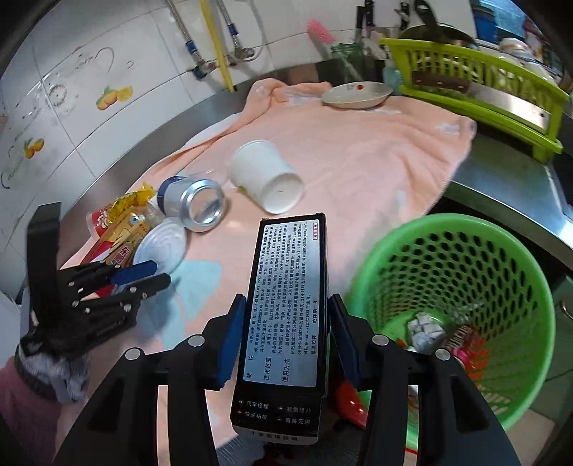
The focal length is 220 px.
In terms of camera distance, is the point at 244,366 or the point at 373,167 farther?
the point at 373,167

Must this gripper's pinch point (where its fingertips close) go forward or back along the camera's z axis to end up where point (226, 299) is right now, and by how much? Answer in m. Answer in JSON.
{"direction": "forward", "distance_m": 0.068}

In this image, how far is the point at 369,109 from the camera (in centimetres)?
40.7

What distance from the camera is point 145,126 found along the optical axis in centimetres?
41.5

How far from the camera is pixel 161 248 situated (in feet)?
0.915

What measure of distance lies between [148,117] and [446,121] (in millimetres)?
657

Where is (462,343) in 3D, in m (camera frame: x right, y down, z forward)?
(0.249, 0.141, 0.213)

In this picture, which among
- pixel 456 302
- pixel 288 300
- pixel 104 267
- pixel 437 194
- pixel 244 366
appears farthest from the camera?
pixel 456 302

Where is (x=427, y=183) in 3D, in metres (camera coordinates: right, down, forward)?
(0.181, -0.077, 0.233)

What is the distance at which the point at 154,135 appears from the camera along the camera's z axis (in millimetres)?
429

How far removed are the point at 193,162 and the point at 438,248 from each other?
0.513 meters

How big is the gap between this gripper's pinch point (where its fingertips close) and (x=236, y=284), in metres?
0.089

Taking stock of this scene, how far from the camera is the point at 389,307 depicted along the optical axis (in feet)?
1.052

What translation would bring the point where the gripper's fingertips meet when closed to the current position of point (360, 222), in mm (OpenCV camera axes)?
(74, -58, 85)

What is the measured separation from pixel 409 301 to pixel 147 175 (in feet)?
2.043

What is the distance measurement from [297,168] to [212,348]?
0.275 metres

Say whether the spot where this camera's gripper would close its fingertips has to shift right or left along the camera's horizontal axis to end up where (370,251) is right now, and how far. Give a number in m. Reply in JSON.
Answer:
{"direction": "right", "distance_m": 0.087}

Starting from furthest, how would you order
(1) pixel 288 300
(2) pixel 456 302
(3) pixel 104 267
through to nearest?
1. (2) pixel 456 302
2. (3) pixel 104 267
3. (1) pixel 288 300

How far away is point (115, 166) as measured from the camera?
1.271 ft

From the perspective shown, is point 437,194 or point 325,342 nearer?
point 325,342

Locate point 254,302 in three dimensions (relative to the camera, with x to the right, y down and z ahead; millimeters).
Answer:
(-17, 32, 118)

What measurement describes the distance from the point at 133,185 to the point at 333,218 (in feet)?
1.561

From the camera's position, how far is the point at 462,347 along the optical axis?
0.205 meters

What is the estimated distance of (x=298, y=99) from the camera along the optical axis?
0.550 m

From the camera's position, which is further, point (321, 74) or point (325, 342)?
point (321, 74)

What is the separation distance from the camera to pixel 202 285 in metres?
0.217

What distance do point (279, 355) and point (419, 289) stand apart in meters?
0.319
